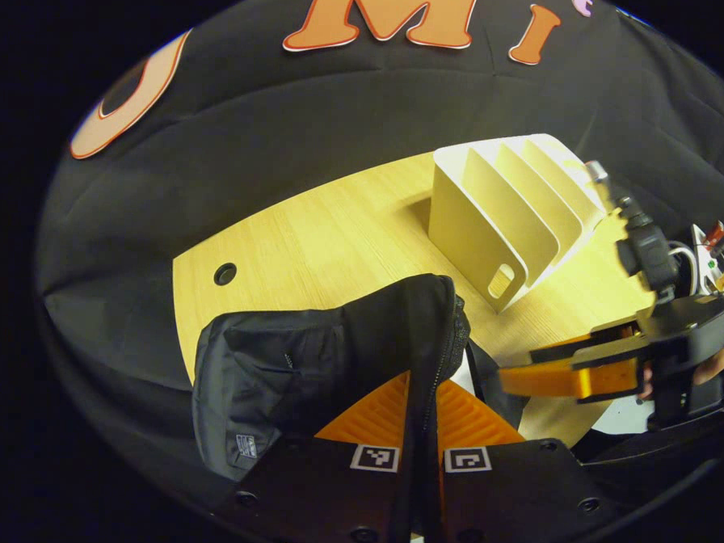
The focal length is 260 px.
Of the black schoolbag at pixel 284,368 and the slotted bookshelf at pixel 507,215, the more remote from the camera is the slotted bookshelf.
Comparing the spot at 388,275 with the wooden table at pixel 325,230, the object at greater depth is the wooden table at pixel 325,230.
The wooden table at pixel 325,230 and the slotted bookshelf at pixel 507,215 sit about 359 millimetres from each other.
As far as I can tell, the spot at 614,224 is 456 millimetres from the camera.
Taking depth into account, the spot at 229,232 and the spot at 230,298 are 205 millimetres apart.
The spot at 229,232 appears at a camera distance of 577 millimetres.
Comparing the spot at 537,429 with the spot at 412,223, the nearer to the camera is the spot at 537,429.
Straight-line distance, the spot at 211,263 to the black schoolbag at pixel 284,368: 376 millimetres.
